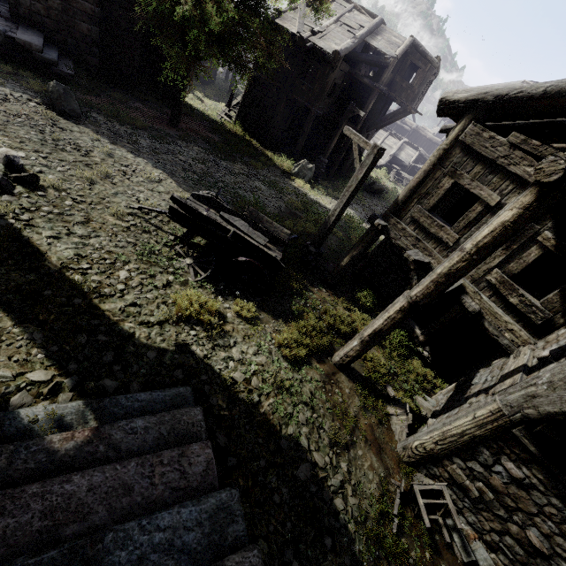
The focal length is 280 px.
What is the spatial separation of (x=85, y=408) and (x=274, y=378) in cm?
314

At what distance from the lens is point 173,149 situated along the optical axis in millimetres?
12617

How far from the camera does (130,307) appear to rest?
5281mm

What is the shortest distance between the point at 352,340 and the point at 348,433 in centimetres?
195

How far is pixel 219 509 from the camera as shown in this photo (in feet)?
9.02

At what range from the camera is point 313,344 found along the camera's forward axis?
6.84m

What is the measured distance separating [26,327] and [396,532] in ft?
21.3

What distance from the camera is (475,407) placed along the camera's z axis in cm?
488

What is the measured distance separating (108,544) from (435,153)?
882 centimetres

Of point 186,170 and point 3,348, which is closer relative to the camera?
point 3,348

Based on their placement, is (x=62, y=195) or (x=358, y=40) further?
(x=358, y=40)

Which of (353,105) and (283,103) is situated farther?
(283,103)

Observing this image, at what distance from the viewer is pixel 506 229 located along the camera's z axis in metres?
4.25

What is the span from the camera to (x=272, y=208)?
1286 cm

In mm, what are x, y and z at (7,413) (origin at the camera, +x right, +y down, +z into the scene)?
(-3215, 1522, 3303)

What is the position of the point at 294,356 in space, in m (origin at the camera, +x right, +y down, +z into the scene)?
(0.25, 1.65, 6.32)

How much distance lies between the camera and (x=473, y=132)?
635cm

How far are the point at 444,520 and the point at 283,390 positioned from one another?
11.9ft

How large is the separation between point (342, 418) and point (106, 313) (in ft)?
16.1

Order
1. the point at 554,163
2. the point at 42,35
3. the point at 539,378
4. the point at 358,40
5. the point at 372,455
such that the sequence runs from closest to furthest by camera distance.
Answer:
the point at 554,163
the point at 539,378
the point at 372,455
the point at 42,35
the point at 358,40

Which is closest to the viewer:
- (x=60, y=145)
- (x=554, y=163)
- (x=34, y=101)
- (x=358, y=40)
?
(x=554, y=163)

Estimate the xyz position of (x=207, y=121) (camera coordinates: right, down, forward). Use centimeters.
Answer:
(-509, -1087, 1906)

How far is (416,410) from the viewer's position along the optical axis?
6781mm
